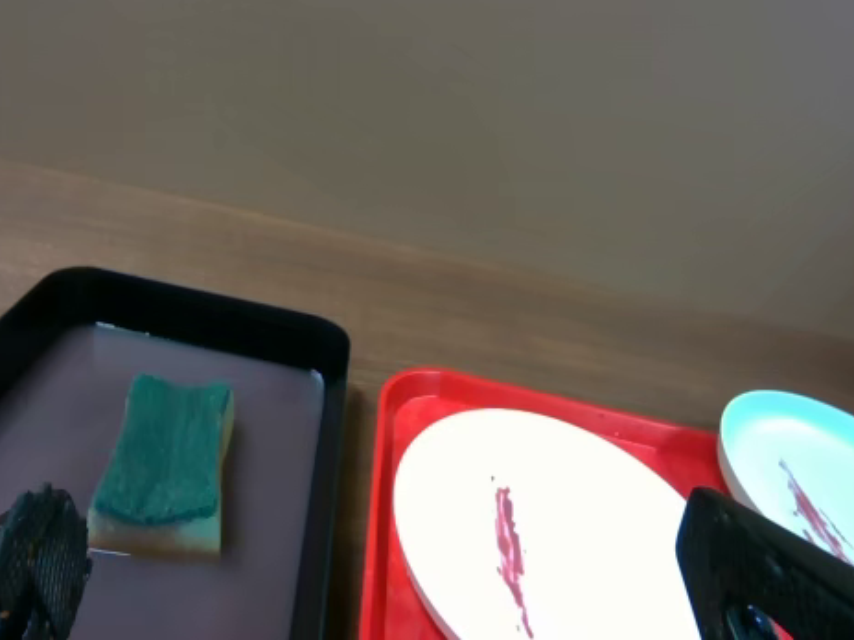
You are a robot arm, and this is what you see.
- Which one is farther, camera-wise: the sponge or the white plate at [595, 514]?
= white plate
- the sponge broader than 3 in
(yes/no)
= no
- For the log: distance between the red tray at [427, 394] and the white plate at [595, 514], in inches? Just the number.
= 5.0
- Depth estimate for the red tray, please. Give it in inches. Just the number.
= 15.9
